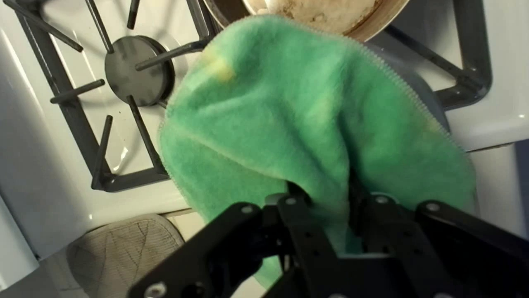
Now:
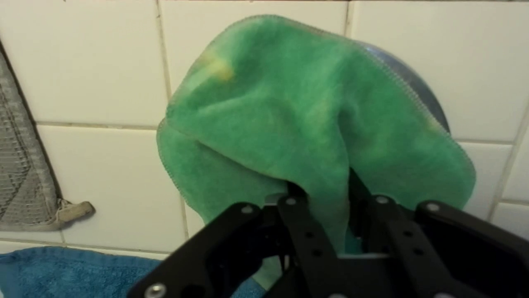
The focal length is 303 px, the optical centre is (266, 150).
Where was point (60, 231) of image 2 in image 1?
out of view
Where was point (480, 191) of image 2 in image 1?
hidden
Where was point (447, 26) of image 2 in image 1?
hidden
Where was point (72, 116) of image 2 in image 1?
hidden
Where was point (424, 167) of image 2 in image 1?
moved
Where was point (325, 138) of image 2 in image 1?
moved
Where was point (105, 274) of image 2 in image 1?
out of view
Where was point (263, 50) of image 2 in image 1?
moved
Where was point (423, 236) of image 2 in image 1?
on the gripper
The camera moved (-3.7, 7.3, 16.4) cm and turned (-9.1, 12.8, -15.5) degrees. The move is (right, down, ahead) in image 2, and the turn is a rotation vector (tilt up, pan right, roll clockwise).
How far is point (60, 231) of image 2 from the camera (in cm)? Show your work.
Match in image 1: out of view, so can't triangulate
Depth by eye ≈ 25.5 cm
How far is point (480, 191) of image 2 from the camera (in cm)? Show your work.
Match in image 1: hidden, so can't triangulate
Depth by eye ≈ 20.7 cm
